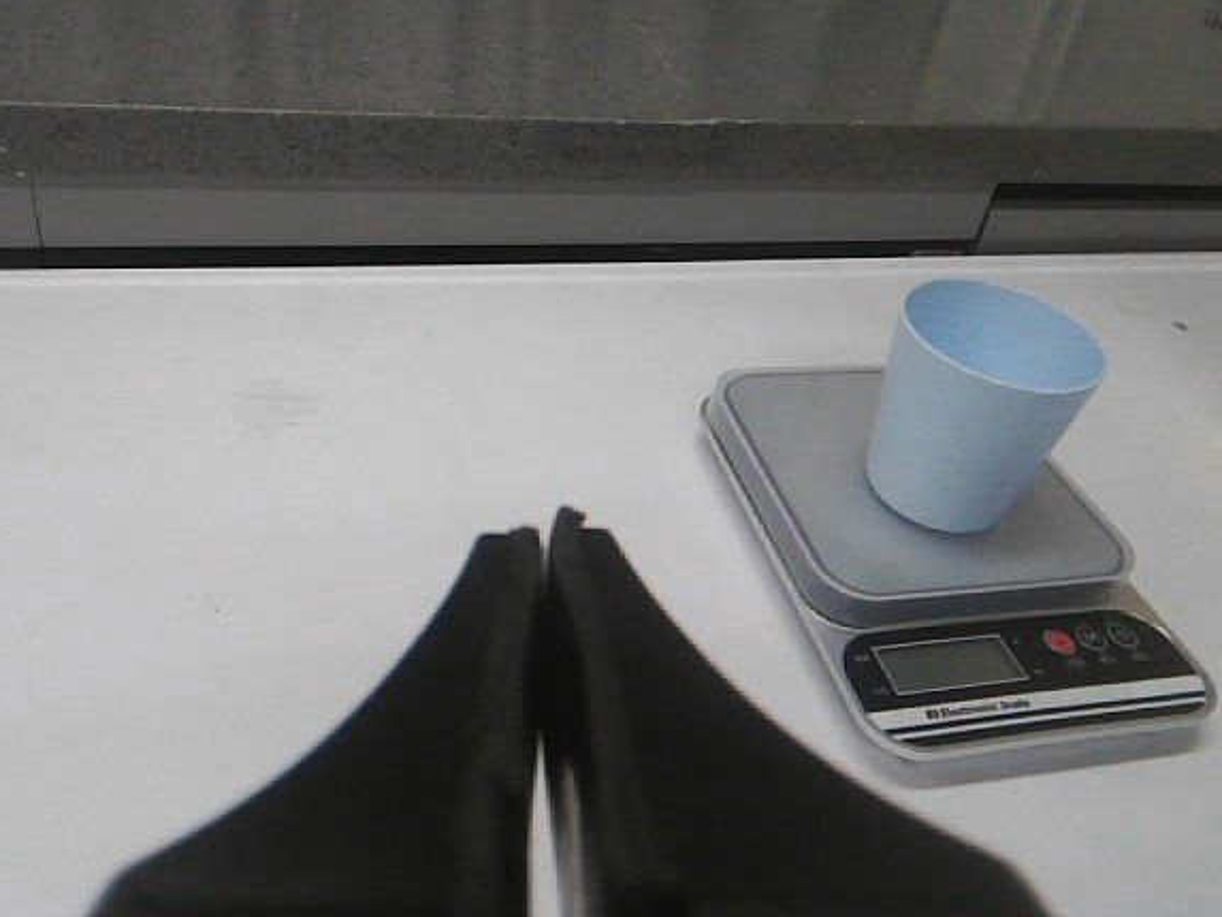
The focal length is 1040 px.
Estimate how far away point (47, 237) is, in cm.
58.4
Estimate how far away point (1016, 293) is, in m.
0.428
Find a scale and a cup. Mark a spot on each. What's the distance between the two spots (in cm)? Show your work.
Scale: pixel (947, 557), depth: about 41.7 cm
Cup: pixel (975, 408), depth: about 38.3 cm
Gap in the image plane: about 6.1 cm
Depth gap = 41.7 - 38.3 = 3.4 cm
Straight-line distance = sqrt(gap in the image plane^2 + depth gap^2) = sqrt(6.1^2 + 3.4^2) = 7.0 cm
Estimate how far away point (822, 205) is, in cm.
67.5
